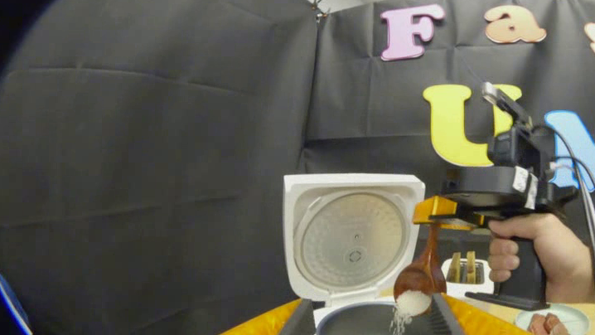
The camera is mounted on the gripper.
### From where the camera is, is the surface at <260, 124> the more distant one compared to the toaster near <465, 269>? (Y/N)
Y

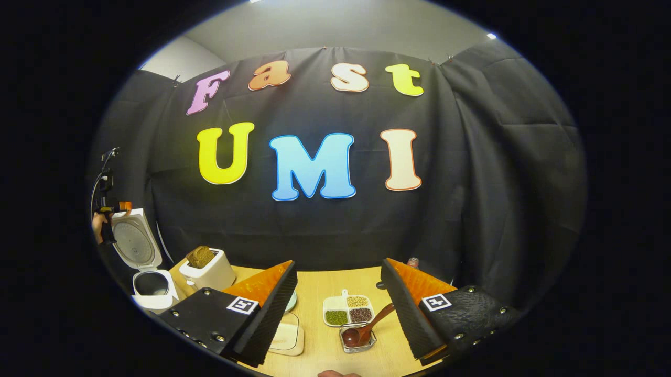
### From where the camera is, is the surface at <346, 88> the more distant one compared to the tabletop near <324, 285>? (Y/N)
Y

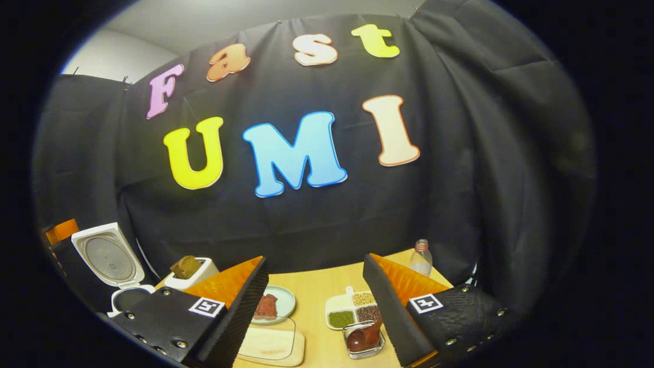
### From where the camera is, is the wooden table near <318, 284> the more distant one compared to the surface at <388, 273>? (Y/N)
Y

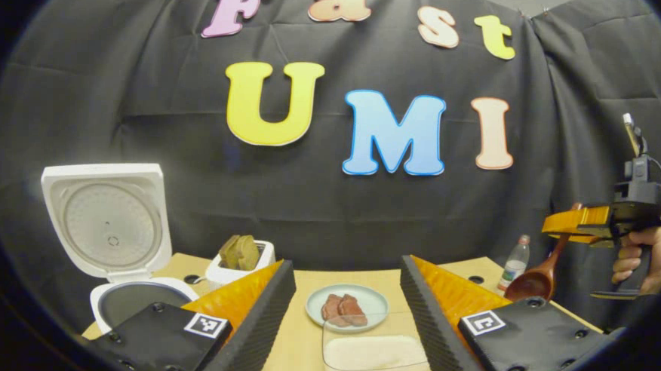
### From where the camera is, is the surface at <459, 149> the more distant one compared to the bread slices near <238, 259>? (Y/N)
Y

